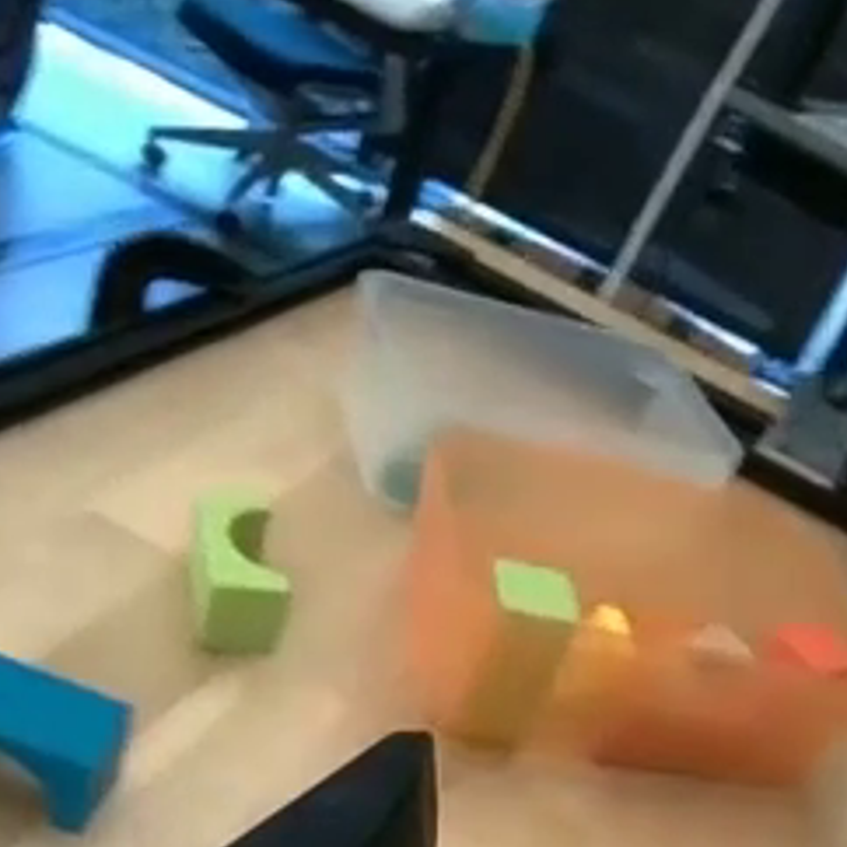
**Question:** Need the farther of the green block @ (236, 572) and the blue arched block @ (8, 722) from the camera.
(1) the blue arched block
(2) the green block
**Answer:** 2

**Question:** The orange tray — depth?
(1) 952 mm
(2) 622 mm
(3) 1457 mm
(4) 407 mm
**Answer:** 4

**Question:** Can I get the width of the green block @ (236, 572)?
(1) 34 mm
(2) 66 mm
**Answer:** 1

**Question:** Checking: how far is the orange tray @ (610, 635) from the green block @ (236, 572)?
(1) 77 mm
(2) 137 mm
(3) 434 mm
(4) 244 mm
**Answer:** 2

